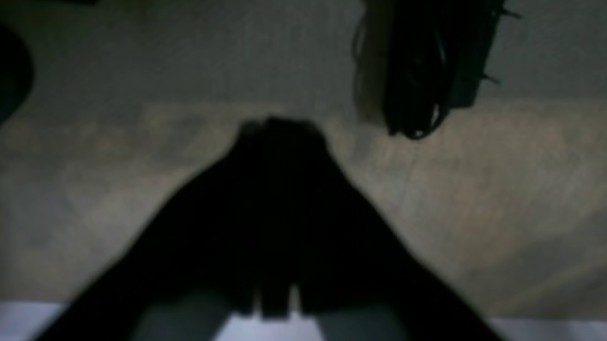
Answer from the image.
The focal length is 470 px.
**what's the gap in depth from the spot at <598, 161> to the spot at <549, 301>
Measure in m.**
0.236

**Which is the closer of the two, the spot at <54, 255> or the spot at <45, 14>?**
spot at <45, 14>

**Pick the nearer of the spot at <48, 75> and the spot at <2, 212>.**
spot at <48, 75>

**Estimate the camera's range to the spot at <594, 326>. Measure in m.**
1.044

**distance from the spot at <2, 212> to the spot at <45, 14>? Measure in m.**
0.431

